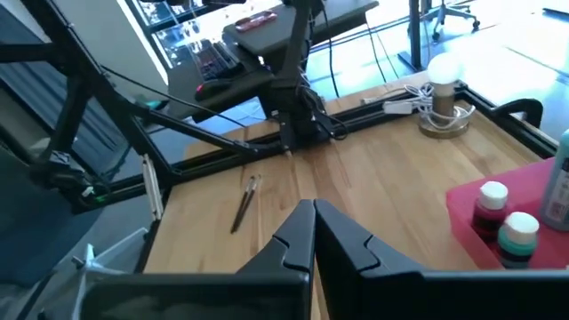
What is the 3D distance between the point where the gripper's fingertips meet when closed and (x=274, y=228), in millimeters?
425

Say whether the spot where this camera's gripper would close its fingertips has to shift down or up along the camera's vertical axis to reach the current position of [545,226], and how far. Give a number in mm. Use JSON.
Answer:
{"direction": "down", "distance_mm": 71}

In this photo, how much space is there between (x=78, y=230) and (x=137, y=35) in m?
2.519

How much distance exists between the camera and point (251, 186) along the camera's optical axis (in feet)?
2.065

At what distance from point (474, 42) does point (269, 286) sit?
3.276 meters

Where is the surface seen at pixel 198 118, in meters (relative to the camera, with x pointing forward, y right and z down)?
(0.918, -0.293, -0.131)

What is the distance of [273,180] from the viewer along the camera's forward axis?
0.625 m

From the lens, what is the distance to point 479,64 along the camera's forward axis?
230.3cm

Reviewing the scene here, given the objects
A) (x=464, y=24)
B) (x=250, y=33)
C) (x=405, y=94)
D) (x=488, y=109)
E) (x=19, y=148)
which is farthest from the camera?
(x=464, y=24)

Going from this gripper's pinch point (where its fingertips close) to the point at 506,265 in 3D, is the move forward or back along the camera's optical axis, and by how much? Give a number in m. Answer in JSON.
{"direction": "forward", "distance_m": 0.215}

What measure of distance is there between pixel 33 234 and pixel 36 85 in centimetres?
154.1

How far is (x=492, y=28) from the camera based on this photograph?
2.733m

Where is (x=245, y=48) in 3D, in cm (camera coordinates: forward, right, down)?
(105.4, -16.3, -40.9)

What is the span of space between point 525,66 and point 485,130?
216.8cm

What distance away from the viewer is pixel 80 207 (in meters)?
0.731

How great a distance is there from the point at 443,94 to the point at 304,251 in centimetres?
57.6

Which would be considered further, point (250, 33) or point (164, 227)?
point (250, 33)

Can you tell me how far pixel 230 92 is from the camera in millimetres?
907

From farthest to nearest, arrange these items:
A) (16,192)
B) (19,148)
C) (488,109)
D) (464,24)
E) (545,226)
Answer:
(464,24)
(19,148)
(16,192)
(488,109)
(545,226)

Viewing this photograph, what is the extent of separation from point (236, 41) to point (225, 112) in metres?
0.370

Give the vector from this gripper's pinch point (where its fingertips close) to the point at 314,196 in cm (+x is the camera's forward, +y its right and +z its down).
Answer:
(44.3, 3.5, 5.1)

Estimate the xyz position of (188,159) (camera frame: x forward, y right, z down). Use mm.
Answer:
(755, -269, 0)

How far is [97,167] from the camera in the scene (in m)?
2.545

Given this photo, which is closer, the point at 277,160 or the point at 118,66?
the point at 277,160

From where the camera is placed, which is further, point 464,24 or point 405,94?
point 464,24

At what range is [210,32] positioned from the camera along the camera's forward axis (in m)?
3.293

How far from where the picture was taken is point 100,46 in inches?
119.23
